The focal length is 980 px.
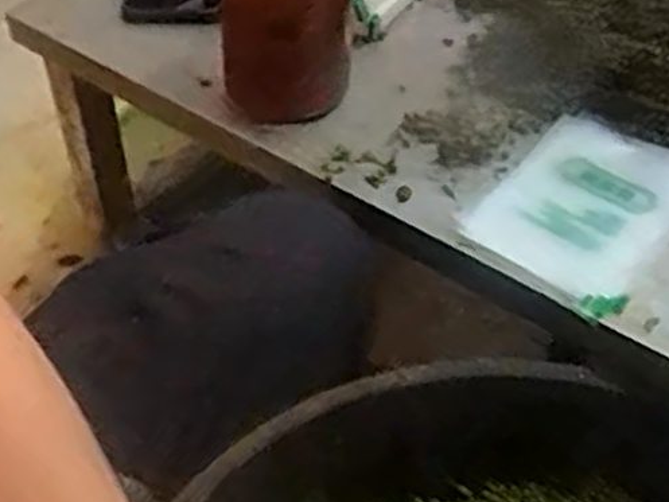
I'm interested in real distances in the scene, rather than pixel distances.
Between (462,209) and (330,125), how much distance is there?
0.398 feet

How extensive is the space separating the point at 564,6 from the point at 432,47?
0.11 meters

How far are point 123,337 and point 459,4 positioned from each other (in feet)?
1.48

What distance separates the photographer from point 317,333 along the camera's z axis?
55.2cm

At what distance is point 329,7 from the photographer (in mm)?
651

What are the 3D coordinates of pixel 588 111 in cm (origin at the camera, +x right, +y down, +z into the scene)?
(17.7, -9.7, 67.5)

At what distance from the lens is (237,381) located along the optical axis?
0.52 m

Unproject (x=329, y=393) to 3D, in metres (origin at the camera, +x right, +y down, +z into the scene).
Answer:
(-0.003, 0.079, 0.545)

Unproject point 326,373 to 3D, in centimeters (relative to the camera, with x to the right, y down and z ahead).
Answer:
(-0.4, 6.8, 54.4)

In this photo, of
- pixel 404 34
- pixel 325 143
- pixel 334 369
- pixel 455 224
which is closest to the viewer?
pixel 334 369

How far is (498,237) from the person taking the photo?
1.974 ft

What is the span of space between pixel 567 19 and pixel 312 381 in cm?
36.2

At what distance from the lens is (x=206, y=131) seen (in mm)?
700

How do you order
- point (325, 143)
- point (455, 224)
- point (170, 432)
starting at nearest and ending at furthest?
point (170, 432), point (455, 224), point (325, 143)

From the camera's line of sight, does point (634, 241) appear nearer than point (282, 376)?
No

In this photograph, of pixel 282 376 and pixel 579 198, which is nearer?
pixel 282 376

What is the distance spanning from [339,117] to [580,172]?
172 mm

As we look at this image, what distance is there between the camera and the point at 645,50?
67.5cm

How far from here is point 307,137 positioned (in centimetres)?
67.5

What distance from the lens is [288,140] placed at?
67.7cm

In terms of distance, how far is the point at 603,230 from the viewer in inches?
23.82

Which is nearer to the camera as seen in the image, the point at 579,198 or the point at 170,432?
the point at 170,432

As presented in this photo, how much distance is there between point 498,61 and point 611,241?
0.20 meters
